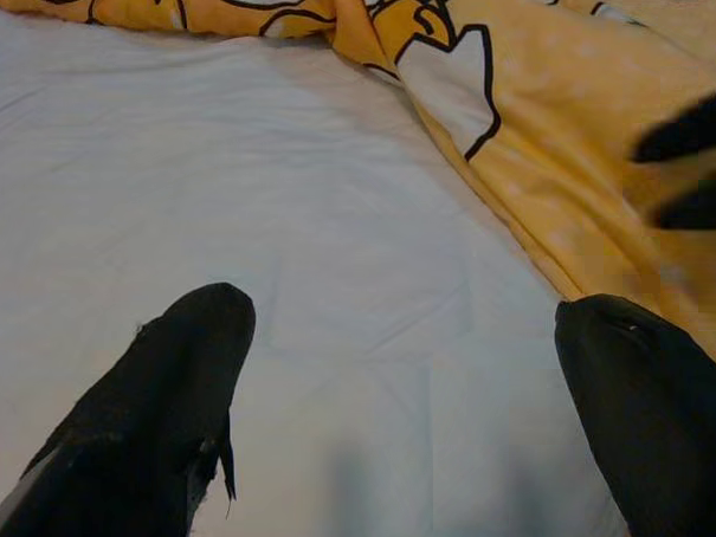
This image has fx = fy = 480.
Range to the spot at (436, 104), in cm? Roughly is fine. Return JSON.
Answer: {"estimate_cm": 39}
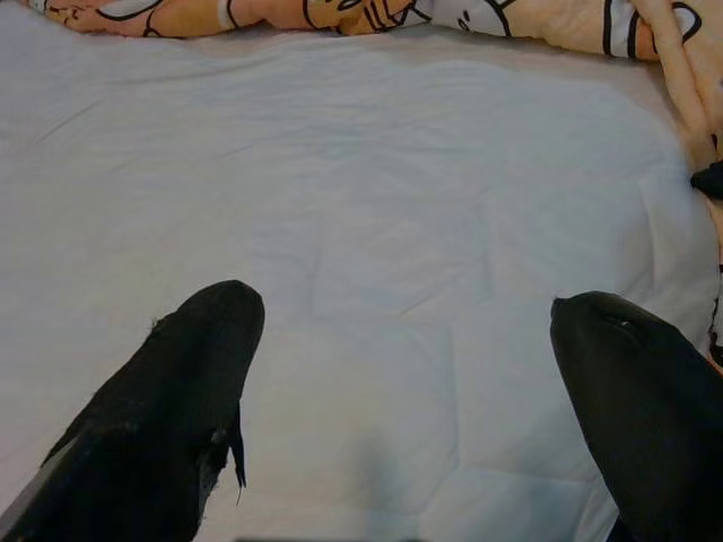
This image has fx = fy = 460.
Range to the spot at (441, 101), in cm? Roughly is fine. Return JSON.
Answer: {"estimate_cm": 47}
